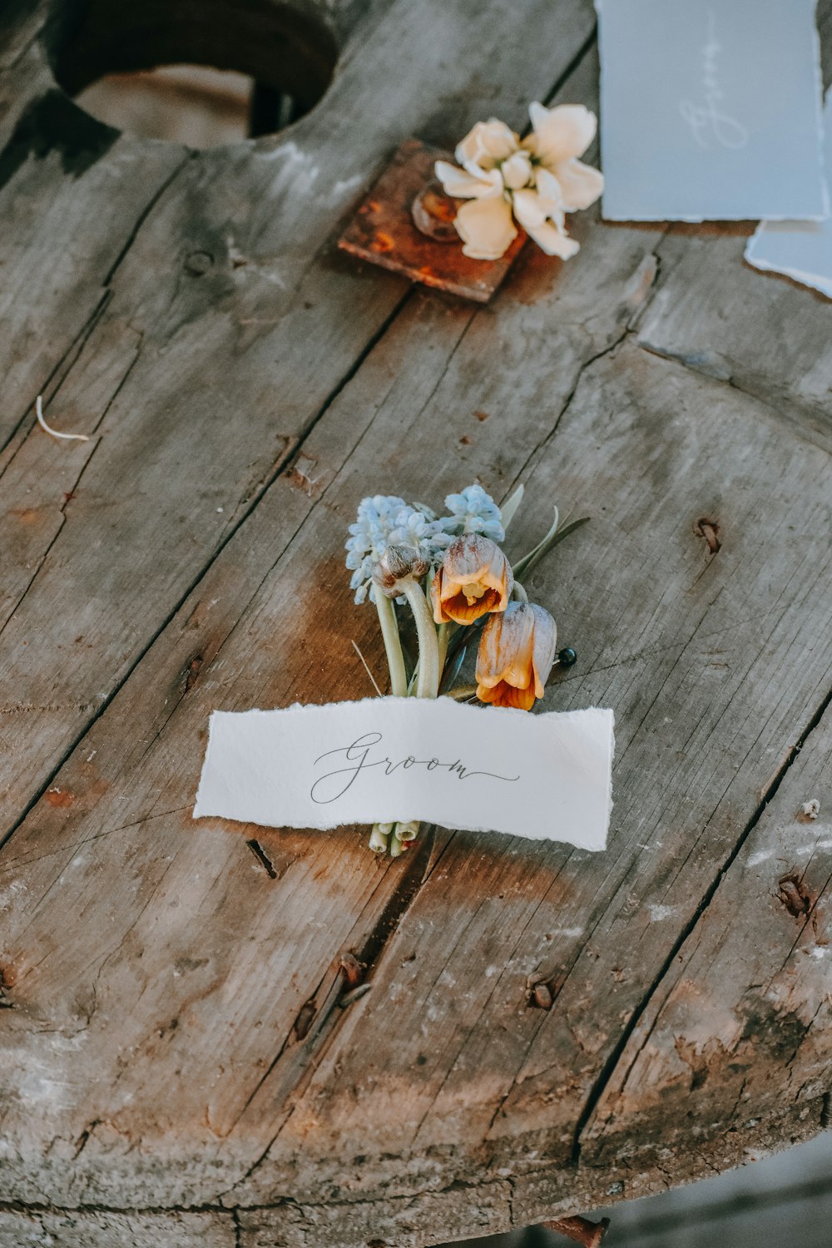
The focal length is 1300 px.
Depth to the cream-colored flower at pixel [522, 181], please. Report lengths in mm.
Its depth is about 379 mm.
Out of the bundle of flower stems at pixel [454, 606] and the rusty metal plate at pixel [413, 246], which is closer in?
The nearer one is the bundle of flower stems.
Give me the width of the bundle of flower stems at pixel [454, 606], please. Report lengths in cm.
4.6 cm
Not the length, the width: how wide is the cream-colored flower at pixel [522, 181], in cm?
Somewhere near 5.1 cm.
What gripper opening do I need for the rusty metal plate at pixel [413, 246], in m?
I'd estimate 0.050 m.
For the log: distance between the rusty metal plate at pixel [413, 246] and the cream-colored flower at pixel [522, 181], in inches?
Roughly 1.6 in in a straight line.
